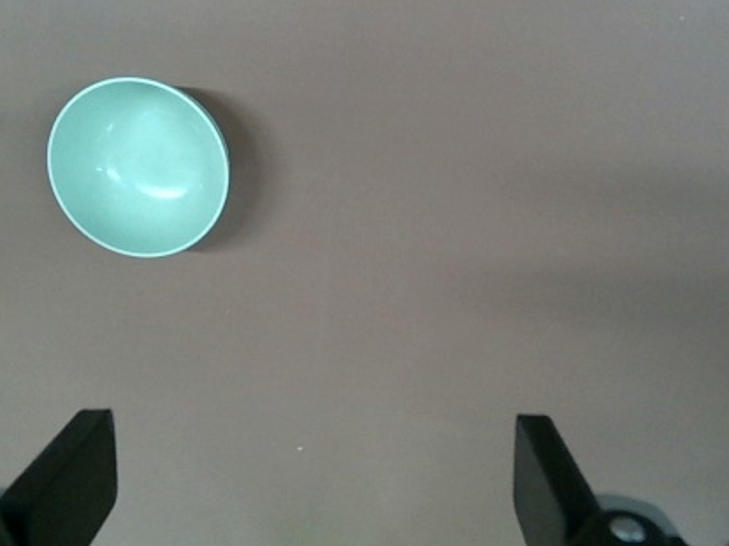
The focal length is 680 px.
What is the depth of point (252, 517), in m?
0.635
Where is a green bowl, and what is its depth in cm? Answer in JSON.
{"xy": [137, 157], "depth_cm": 54.2}
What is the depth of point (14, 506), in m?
0.113
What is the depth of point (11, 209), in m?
0.568
